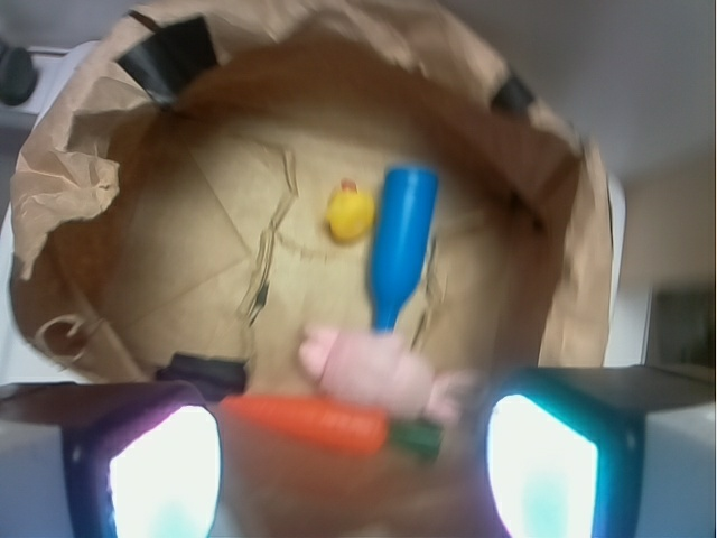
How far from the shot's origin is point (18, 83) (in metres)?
0.225

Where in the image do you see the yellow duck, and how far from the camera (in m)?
[348,213], 0.219 m

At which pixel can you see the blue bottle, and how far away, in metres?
(399, 242), 0.212 metres

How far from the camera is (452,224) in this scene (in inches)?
9.39

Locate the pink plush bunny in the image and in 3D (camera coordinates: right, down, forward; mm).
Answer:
[376, 372], at (19, 51, 191)

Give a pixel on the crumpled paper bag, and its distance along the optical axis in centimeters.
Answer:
(66,178), 12.7 centimeters

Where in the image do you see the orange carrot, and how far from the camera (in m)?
(319,425), 0.197 m

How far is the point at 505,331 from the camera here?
22.5 cm

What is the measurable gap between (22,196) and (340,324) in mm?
165

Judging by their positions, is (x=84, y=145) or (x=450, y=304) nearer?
(x=84, y=145)

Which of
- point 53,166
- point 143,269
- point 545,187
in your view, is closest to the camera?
point 53,166

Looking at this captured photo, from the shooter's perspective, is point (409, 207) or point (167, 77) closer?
point (167, 77)

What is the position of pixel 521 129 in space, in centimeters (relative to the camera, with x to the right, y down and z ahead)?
(7.9, -6.3, 15.7)

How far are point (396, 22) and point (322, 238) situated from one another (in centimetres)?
12.1

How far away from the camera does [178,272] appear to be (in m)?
0.219

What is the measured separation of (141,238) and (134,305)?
4.1 centimetres

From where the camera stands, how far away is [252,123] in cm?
23.0

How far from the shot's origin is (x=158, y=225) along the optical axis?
0.221m

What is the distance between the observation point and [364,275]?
233 millimetres

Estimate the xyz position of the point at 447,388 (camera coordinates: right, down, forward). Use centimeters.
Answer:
(6.1, 6.5, 20.8)

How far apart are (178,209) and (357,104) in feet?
0.416

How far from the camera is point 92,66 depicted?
12.5cm
